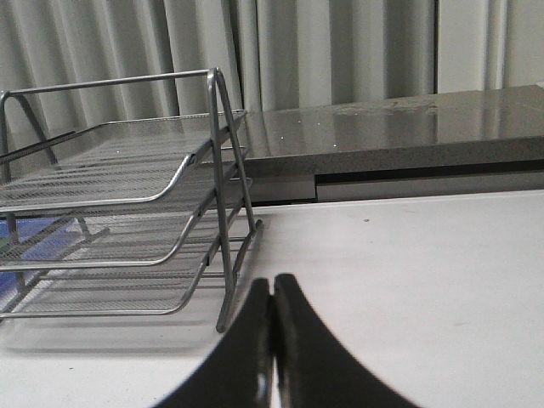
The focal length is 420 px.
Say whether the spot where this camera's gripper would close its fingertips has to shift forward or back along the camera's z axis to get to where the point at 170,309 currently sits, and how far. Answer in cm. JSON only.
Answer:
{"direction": "forward", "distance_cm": 30.1}

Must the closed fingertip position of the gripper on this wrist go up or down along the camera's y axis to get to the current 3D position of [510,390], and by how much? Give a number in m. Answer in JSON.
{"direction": "down", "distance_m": 0.125}

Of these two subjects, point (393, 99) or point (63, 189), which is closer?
point (63, 189)

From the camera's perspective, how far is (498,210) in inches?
25.59

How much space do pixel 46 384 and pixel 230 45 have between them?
1044 mm

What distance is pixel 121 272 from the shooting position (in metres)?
0.579

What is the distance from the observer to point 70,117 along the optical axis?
1367 millimetres

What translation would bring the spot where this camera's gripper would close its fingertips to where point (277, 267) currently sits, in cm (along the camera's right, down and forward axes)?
(0.8, 6.7, 44.7)

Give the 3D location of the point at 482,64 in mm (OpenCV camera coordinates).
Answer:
(576, -351, 1142)

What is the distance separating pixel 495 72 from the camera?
1.156 meters

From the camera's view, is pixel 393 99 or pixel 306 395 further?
pixel 393 99

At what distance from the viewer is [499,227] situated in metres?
0.600

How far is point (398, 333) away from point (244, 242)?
255 millimetres

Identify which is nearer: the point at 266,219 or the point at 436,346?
the point at 436,346

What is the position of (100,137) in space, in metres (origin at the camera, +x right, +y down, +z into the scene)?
(-0.284, -0.096, 0.709)

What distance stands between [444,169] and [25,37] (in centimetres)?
127.2

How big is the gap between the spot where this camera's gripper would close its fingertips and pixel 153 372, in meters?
0.338

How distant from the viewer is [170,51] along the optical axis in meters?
1.296

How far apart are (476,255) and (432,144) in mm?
237

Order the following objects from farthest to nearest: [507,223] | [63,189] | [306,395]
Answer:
[507,223] > [63,189] > [306,395]

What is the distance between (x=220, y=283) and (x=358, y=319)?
0.186 metres

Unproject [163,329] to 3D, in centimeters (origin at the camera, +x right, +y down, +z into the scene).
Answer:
(-11.7, 14.9, 46.5)

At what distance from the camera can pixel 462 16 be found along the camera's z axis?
1108mm

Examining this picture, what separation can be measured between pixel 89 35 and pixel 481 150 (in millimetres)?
1170

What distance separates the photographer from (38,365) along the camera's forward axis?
43.2 centimetres

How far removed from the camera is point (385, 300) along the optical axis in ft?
1.535

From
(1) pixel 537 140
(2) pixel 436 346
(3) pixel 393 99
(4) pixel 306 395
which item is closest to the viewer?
(4) pixel 306 395
